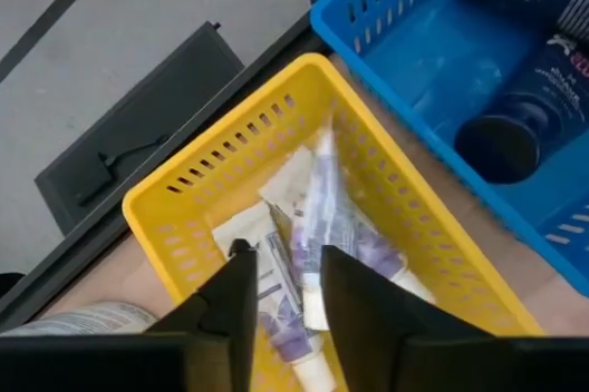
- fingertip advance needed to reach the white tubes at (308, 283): 5 centimetres
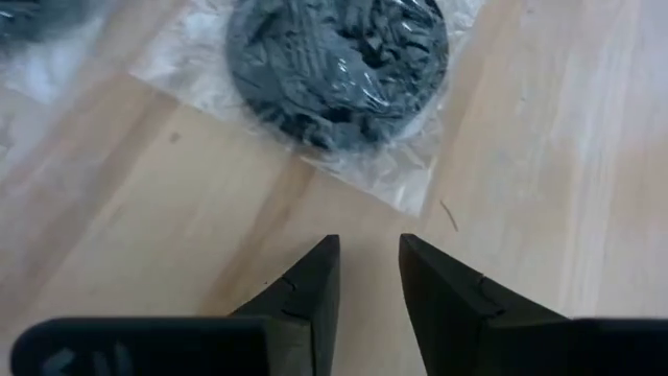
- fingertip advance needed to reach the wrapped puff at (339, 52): 4 centimetres
